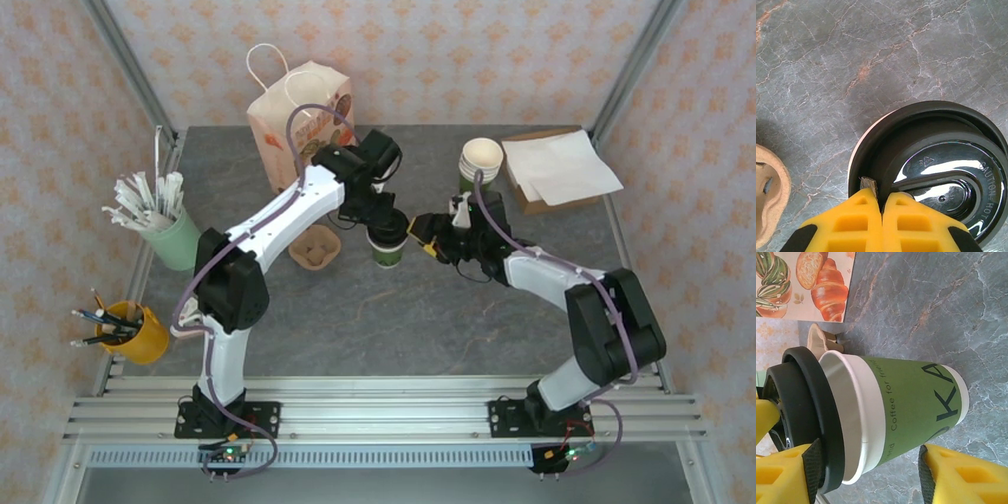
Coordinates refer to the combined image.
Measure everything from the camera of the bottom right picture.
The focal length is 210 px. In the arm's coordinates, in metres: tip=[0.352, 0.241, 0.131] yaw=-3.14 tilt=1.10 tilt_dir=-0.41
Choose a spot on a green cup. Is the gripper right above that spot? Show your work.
Green cup: pixel (908, 404)
Going straight down, the gripper lands at: (1004, 417)
Offset right in the picture ≈ -0.016 m
Offset up in the picture ≈ 0.016 m
Picture right, in the arm's axes = (cos(yaw), sin(yaw)) = (cos(-3.14), sin(-3.14)) = (-1.000, -0.002)
Picture up, in the arm's axes = (-sin(yaw), cos(yaw)) = (0.002, -1.000)
Move = offset right · picture right + offset up · picture up = -0.016 · (-1.000, -0.002) + 0.016 · (0.002, -1.000) = (0.016, -0.016) m
New position = tip + move = (0.352, 0.241) + (0.016, -0.016) = (0.368, 0.225) m
Length of the move = √(0.016² + (-0.016)²) = 0.023 m
Lined up (within 0.02 m)? 0.023 ≥ 0.02, so no
